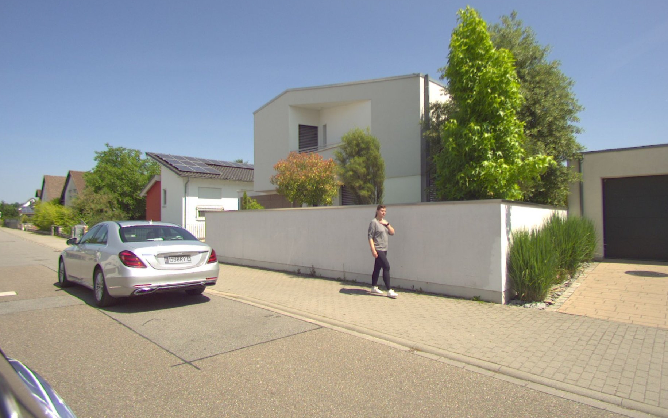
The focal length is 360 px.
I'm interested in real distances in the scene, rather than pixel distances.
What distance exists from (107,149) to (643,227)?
157 ft

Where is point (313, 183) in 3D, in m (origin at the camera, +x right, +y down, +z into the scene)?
(-0.69, -0.81, 11.93)

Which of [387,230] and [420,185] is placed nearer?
[387,230]

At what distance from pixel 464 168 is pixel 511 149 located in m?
0.87

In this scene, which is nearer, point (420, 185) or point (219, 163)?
point (420, 185)

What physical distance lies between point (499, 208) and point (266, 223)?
675 cm

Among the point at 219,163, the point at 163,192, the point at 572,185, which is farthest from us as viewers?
the point at 219,163

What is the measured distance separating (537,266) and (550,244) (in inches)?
16.4

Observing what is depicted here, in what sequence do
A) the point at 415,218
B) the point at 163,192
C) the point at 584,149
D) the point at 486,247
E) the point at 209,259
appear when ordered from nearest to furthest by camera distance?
the point at 209,259 < the point at 486,247 < the point at 415,218 < the point at 584,149 < the point at 163,192

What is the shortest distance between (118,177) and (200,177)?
22.5 metres

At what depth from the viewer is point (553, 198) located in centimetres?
951

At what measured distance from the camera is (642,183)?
9917 millimetres

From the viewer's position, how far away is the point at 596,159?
1024 centimetres

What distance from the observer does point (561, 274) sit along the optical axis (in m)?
6.19

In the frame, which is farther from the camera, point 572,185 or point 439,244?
point 572,185

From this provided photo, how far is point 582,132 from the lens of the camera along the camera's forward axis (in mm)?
9301

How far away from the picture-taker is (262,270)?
435 inches

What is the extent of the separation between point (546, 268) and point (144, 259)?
6412 mm

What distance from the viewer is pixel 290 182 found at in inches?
460

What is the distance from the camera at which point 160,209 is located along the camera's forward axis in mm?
26360

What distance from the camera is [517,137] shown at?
6.82m

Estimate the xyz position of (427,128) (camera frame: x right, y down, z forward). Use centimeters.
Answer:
(300, -250, 1170)

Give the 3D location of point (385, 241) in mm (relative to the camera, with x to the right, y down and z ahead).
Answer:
(1002, 617, 7177)
